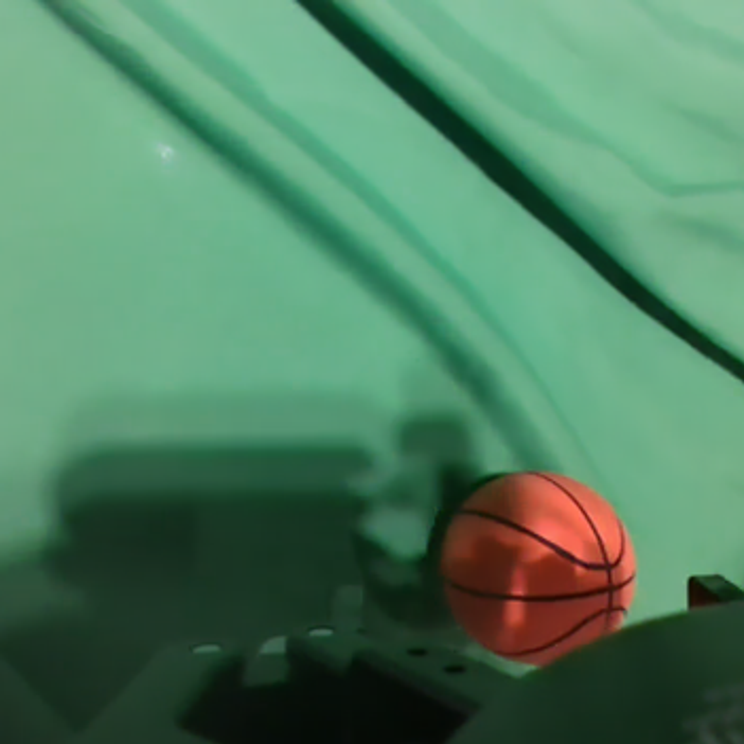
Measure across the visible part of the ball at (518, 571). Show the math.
Real span ≈ 5.8 cm
Opposite edges: (450, 606), (620, 521)
Span in pixels = √((620 − 450)² + (606 − 521)²) = 190 px
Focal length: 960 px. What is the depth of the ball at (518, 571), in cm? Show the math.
Distance from the camera = focal length × real span / span in pixels = 960 × 5.8 / 190 = 29.3 cm
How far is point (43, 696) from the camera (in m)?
0.296
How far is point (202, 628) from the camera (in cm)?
30.6
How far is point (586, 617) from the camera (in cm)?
28.2
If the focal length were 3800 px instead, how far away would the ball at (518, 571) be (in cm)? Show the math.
Distance from the camera = focal length × real span / span in pixels = 3800 × 5.8 / 190 = 116.0 cm
